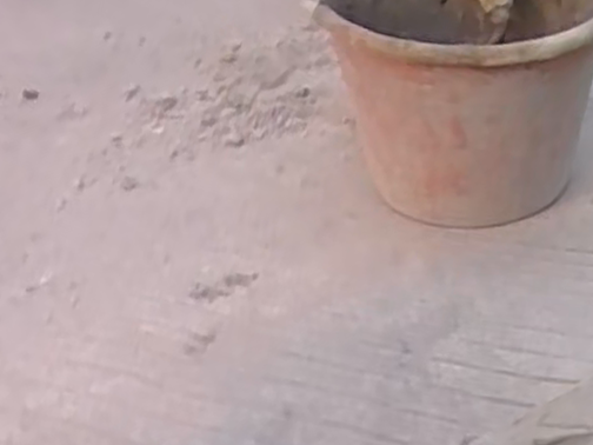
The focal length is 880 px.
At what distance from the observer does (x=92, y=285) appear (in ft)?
2.505

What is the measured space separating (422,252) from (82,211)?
0.340 meters

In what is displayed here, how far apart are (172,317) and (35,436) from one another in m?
0.133

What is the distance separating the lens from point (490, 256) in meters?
0.727

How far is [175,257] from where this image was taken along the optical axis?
78.5cm

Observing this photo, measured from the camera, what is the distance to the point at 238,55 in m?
1.159

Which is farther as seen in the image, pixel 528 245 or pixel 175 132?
pixel 175 132

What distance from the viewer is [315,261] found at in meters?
0.764

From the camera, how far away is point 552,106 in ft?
2.198

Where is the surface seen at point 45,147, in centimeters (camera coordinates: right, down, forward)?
(-26.7, -8.2, 100.7)

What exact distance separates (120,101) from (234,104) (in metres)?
0.155

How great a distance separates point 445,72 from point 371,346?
20.9cm

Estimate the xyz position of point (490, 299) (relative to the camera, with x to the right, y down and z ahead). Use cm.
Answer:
(14.9, 6.0, 66.9)

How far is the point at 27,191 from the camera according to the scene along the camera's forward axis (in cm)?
93.5

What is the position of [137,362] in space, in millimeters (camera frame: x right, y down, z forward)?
(-113, 100, 674)

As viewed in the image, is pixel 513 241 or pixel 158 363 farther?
pixel 513 241

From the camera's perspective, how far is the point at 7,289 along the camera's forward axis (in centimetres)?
77.8

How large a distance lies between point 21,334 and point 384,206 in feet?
1.029

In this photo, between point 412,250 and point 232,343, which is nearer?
point 232,343

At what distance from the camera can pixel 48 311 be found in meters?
0.742

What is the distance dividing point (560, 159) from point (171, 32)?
649 millimetres

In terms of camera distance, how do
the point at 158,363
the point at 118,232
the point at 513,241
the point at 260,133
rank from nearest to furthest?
1. the point at 158,363
2. the point at 513,241
3. the point at 118,232
4. the point at 260,133

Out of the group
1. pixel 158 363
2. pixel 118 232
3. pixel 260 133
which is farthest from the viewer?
pixel 260 133
